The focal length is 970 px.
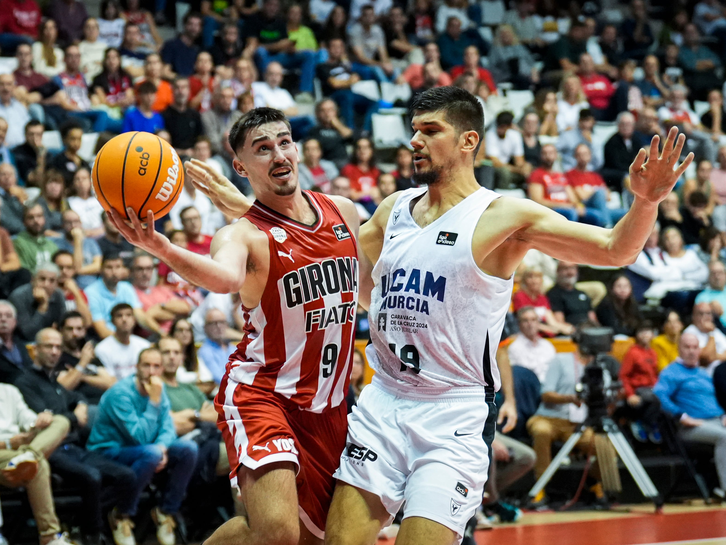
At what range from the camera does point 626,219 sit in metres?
3.83

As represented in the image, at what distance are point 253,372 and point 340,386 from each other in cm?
42

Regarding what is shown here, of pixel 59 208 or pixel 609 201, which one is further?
pixel 609 201

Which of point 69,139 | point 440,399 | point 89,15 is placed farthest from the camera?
point 89,15

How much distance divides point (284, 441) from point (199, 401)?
4.55 metres

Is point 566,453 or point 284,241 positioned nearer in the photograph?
point 284,241

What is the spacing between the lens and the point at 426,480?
395 cm

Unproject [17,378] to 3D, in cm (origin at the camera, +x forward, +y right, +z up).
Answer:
(800, -283, -87)

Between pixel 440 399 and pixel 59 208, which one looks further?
pixel 59 208

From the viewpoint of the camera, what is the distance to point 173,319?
973 centimetres

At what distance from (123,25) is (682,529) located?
9.60 m

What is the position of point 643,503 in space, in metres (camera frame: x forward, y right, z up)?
(9.80, 2.84, -2.33)

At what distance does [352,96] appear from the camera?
14.1 meters

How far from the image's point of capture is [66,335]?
859cm

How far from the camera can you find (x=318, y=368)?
451 centimetres

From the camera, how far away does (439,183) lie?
437 cm

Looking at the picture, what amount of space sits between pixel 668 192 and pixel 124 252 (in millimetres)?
7665

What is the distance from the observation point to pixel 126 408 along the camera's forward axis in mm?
7908

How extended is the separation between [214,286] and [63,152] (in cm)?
758

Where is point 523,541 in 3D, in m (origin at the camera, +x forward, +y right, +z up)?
(7.99, 1.32, -2.21)

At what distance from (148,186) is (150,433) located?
4505 millimetres

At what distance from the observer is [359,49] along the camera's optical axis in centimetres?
1499

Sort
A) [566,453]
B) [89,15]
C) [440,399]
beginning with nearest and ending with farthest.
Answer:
[440,399]
[566,453]
[89,15]
